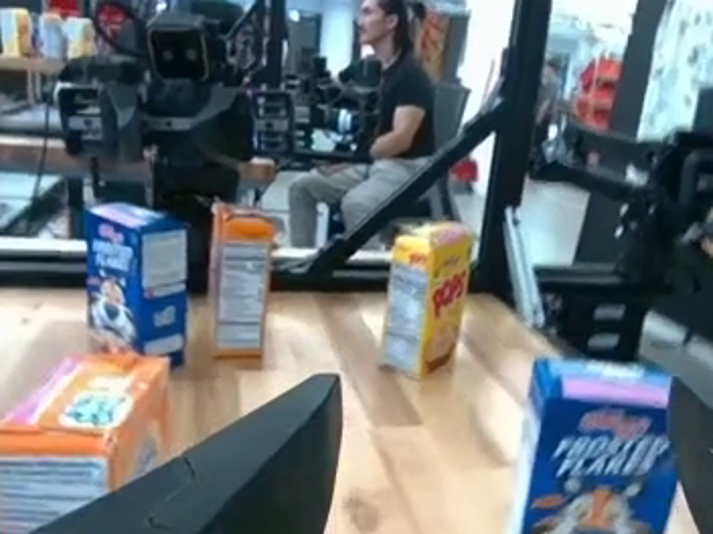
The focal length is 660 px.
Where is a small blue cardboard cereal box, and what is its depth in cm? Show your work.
Location: (596, 460)
Opposite edges: (518, 476), (673, 497)
Size in pixels = √((673 − 518)² + (497 − 476)²) = 156 px
Real size ≈ 7.7 cm
Distance = focal length × real size / size in pixels = 660 × 7.7 / 156 = 32.6 cm
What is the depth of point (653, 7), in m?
3.42
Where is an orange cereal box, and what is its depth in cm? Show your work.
Location: (240, 225)
Opposite edges: (237, 357), (243, 210)
Size in pixels = √((243 − 237)² + (357 − 210)²) = 147 px
Real size ≈ 13.0 cm
Distance = focal length × real size / size in pixels = 660 × 13.0 / 147 = 58.4 cm
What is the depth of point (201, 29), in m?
0.53
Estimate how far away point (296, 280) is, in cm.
75.7
